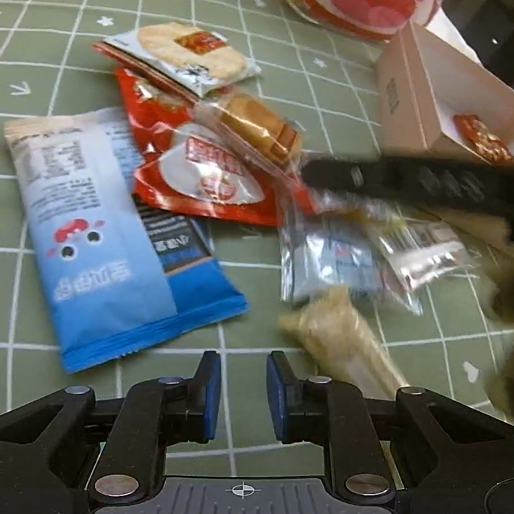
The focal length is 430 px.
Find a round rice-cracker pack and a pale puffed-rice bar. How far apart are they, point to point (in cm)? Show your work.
Round rice-cracker pack: pixel (186, 56), depth ≈ 27.1 cm
Pale puffed-rice bar: pixel (345, 344), depth ≈ 21.0 cm
Offset across the image ≈ 20.6 cm
Depth offset = 27.1 - 21.0 = 6.1 cm
Straight-line distance = √(offset across the image² + depth offset²) = √(20.6² + 6.1²) = 21.5 cm
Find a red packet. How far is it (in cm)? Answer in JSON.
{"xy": [195, 162], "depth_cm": 22.3}
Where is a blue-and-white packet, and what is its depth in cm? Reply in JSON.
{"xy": [108, 230], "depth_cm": 19.7}
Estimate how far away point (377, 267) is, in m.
0.25
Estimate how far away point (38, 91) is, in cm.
24.3
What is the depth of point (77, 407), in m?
0.08
